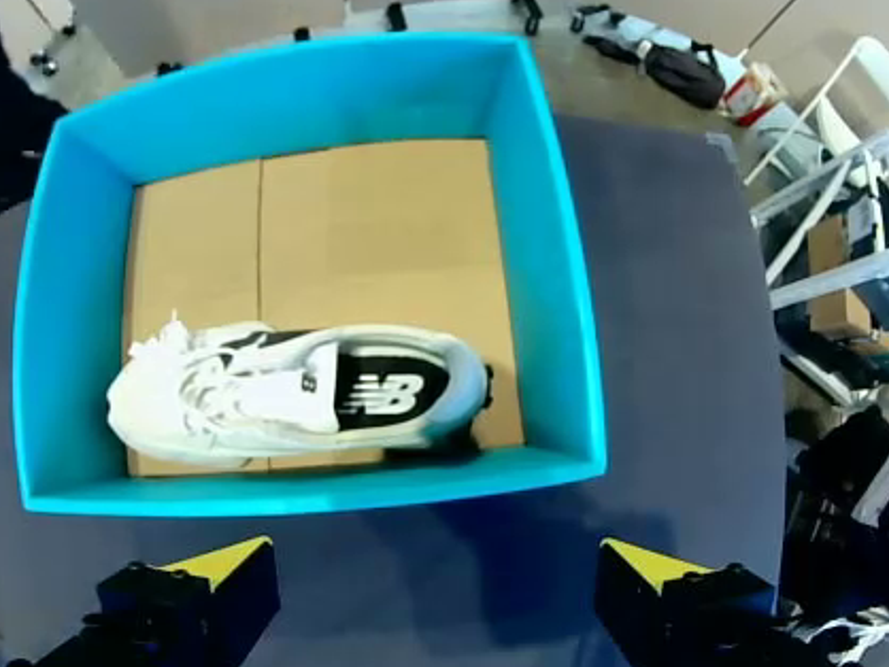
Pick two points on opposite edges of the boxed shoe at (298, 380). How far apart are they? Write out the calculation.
Physical span ≈ 7.6 cm
Edge pixels: (297, 456), (300, 331)
Span in pixels = sqrt((300 - 297)^2 + (456 - 331)^2) = 125 px
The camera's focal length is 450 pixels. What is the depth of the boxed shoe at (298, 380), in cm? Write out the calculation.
Distance from the camera = focal length * physical span / span in pixels = 450 * 7.6 / 125 = 27.4 cm
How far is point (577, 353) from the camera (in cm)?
24.2
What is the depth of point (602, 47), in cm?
126.9
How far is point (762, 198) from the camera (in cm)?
129.4
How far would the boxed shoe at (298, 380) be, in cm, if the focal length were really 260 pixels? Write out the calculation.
Distance from the camera = focal length * physical span / span in pixels = 260 * 7.6 / 125 = 15.8 cm
